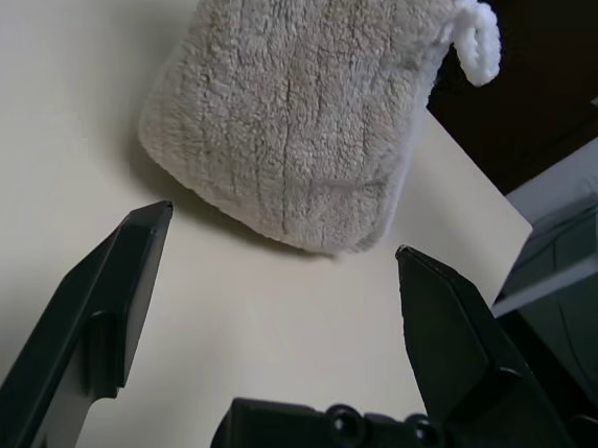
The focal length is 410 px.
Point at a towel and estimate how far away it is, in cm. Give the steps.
Location: (285, 104)
Endpoints: (201, 0), (419, 122)
Apparent size = √((419 − 201)² + (122 − 0)²) = 250 px
True size ≈ 12.0 cm
Distance from the camera = focal length × true size / apparent size = 410 × 12.0 / 250 = 19.7 cm
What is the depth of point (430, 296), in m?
0.11
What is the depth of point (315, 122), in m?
0.21
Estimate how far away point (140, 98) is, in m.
0.29
